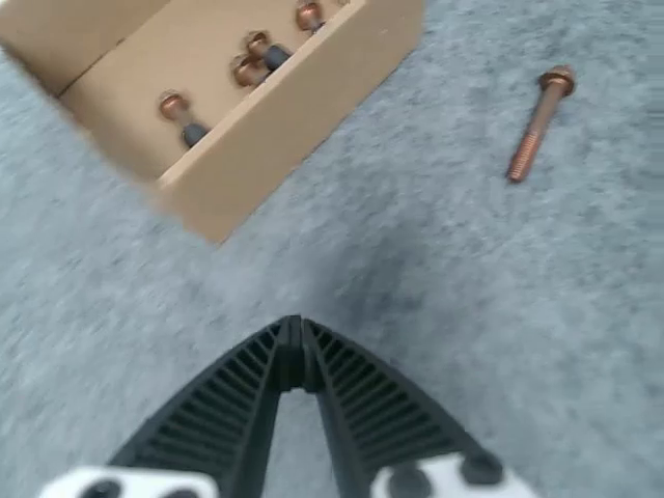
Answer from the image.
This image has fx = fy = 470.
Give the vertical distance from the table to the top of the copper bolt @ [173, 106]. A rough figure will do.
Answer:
~2 centimeters
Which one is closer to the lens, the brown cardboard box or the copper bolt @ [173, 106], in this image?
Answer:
The copper bolt
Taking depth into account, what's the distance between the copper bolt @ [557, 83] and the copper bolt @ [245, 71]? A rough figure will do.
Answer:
~19 centimeters
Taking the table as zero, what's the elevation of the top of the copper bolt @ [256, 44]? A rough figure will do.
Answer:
~2 centimeters
